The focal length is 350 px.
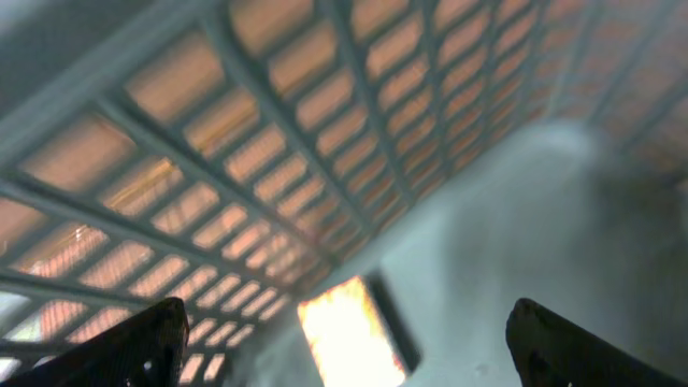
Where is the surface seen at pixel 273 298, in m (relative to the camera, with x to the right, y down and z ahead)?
(-0.053, 0.077, 0.258)

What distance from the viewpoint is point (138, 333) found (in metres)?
0.075

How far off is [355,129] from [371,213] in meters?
0.090

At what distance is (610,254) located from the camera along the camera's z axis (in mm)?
240

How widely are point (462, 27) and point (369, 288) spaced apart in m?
0.190

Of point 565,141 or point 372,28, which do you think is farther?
point 565,141

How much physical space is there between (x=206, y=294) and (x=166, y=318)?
12.8cm

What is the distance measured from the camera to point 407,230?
28.2cm

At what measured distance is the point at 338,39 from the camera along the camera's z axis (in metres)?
0.134

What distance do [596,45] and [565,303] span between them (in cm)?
16.8

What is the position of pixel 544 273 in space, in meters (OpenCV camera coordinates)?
(0.141, 0.057, 0.247)

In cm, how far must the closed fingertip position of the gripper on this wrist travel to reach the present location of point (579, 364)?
5.4

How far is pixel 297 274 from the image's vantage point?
0.254 metres

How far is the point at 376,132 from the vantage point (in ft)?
0.624

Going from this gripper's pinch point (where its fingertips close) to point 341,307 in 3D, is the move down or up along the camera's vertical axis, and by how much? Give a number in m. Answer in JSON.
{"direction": "down", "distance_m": 0.050}

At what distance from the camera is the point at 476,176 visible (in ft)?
0.936

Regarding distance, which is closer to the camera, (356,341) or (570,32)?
(570,32)

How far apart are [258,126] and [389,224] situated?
16.4 cm

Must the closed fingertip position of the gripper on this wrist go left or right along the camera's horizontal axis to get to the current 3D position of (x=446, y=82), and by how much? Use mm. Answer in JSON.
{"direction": "right", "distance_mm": 56}

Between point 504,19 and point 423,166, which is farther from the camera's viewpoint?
point 423,166

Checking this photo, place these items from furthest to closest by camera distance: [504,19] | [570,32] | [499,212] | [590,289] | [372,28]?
[499,212] → [590,289] → [570,32] → [504,19] → [372,28]

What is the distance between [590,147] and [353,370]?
24.5 centimetres

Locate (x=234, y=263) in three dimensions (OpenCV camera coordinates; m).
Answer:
(-0.064, 0.040, 0.202)

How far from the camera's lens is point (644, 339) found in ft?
0.714

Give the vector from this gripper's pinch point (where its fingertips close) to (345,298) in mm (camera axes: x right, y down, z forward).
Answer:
(1, 44, 164)

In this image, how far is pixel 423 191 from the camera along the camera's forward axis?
27.6 centimetres

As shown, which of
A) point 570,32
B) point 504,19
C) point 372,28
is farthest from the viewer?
point 570,32
